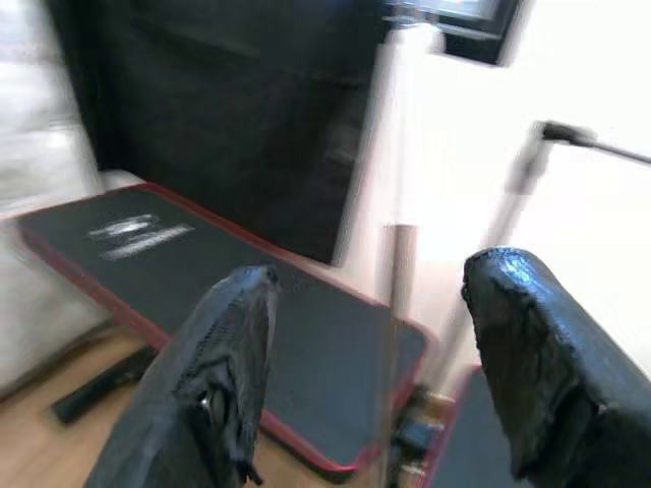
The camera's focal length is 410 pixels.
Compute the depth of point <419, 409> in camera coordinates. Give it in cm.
54.8 centimetres or so.
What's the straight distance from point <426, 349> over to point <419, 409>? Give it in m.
Roughly 0.082 metres in a straight line.
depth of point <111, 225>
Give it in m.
Maybe 0.727 metres.
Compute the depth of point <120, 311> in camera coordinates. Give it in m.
The camera is 0.549 metres from point <120, 311>.
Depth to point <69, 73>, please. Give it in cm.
87.4 centimetres.
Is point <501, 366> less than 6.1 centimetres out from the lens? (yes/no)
No
